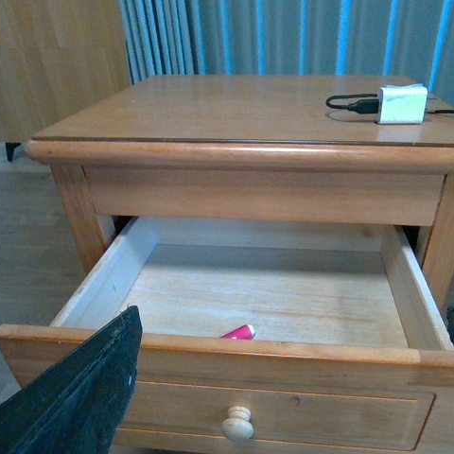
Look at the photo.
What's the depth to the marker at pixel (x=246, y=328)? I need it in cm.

The marker at pixel (x=246, y=328) sits about 40 cm away.

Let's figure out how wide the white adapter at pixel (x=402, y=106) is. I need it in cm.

My estimate is 5 cm.

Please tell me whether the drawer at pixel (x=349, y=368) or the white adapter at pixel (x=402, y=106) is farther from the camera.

I'd go with the white adapter.

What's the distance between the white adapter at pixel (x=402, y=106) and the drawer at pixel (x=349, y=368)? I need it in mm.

Just about 282 mm.

